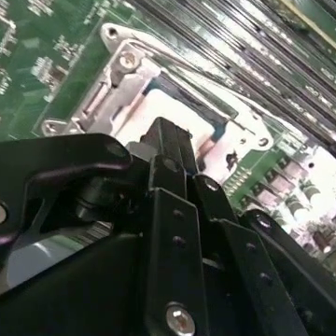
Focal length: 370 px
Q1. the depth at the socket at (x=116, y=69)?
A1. 6.6 in

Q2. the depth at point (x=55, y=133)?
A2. 7.3 in

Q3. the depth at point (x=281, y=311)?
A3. 3.1 in

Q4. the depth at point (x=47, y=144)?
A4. 3.8 in

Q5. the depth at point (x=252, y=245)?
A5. 3.8 in

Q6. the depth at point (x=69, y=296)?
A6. 2.6 in

